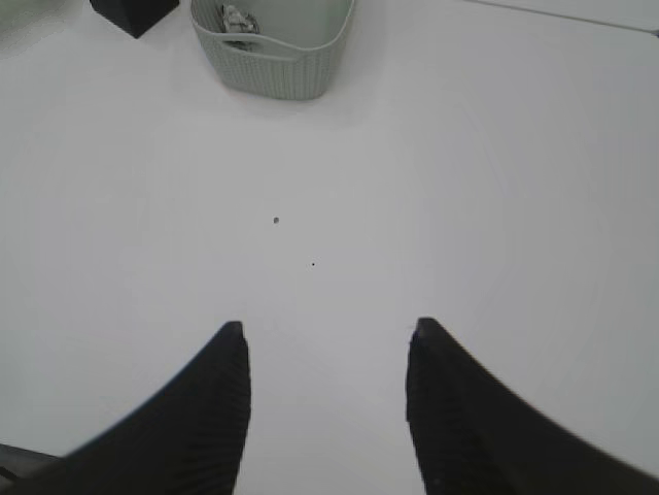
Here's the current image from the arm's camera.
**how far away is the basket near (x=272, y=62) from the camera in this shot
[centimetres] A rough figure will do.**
It's roughly 48 cm from the lens.

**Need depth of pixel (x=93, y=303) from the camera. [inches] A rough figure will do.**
Roughly 18 in from the viewpoint.

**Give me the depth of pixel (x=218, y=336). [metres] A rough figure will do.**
Roughly 0.10 m from the viewpoint.

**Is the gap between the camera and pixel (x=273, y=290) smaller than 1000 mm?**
yep

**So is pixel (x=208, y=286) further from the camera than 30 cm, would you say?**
yep

